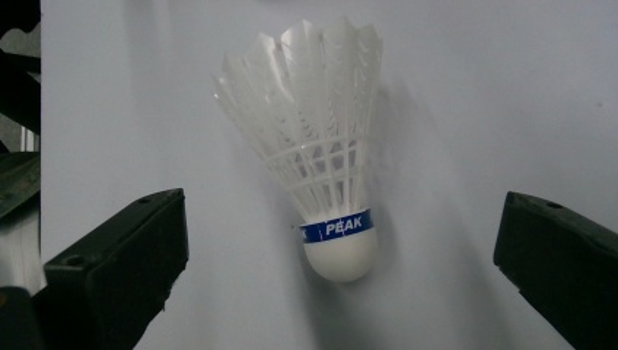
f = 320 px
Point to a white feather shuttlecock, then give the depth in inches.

(321, 162), 4.5 inches

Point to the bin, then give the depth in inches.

no bin in this image

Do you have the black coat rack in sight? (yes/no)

no

